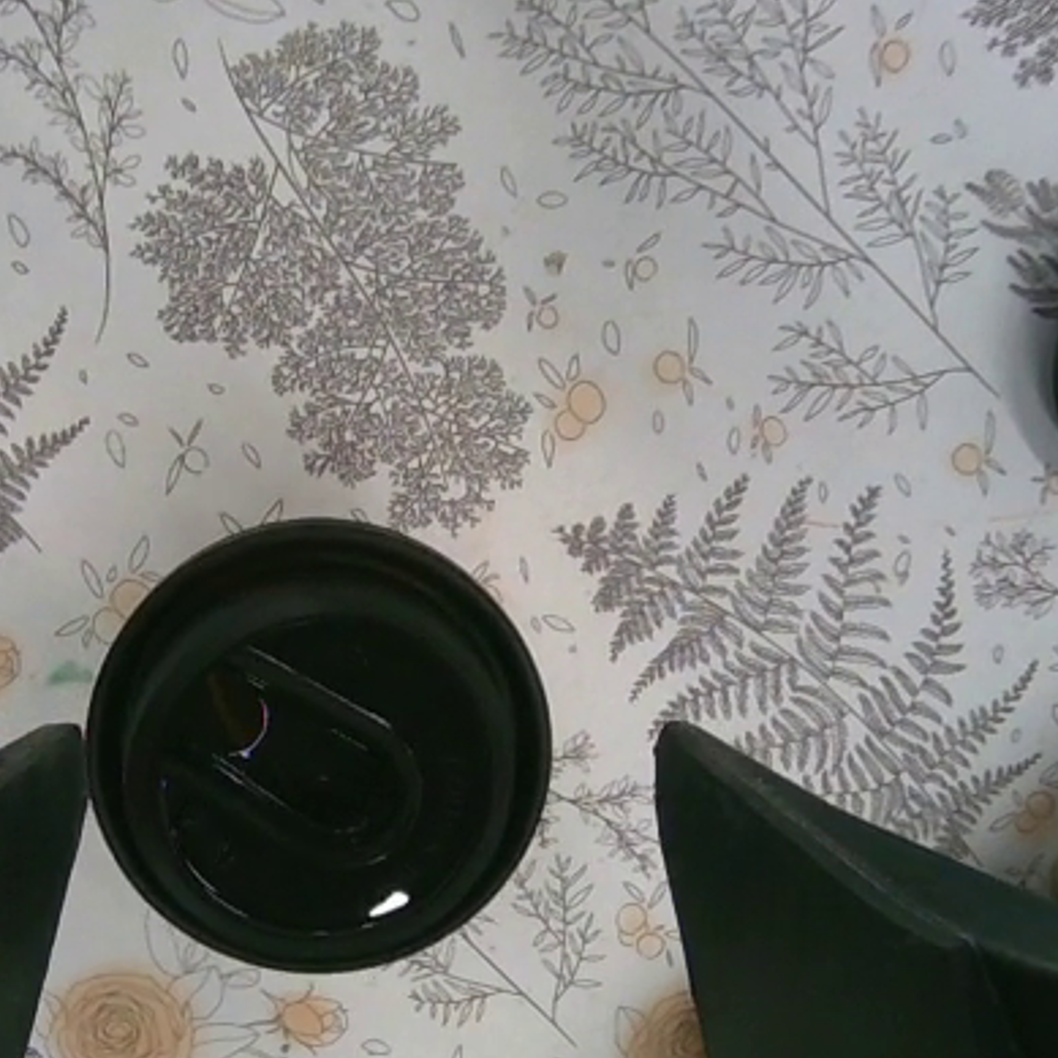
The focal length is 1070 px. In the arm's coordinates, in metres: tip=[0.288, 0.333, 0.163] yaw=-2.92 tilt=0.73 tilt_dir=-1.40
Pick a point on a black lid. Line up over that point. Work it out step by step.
Black lid: pixel (316, 735)
Spot straight below the gripper: (359, 682)
Gap right in the image ≈ -0.008 m
Gap up in the image ≈ -0.009 m
Image right, in the arm's axes = (cos(yaw), sin(yaw)) = (cos(-2.92), sin(-2.92)) = (-0.976, -0.220)
Image up, in the arm's axes = (-sin(yaw), cos(yaw)) = (0.220, -0.976)
Move = gap right · image right + gap up · image up = -0.008 · (-0.976, -0.220) + (-0.009) · (0.220, -0.976) = (0.006, 0.011) m
Target = tip + move = (0.288, 0.333) + (0.006, 0.011) = (0.294, 0.344) m
Length of the move = √(0.006² + 0.011²) = 0.013 m
Lined up already (within 0.02 m)? 0.013 < 0.02, so yes
